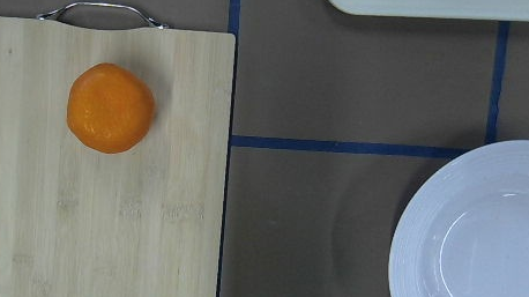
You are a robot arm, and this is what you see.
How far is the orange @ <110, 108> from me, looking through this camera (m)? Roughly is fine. roughly 0.42 meters
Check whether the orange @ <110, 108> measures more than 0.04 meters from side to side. yes
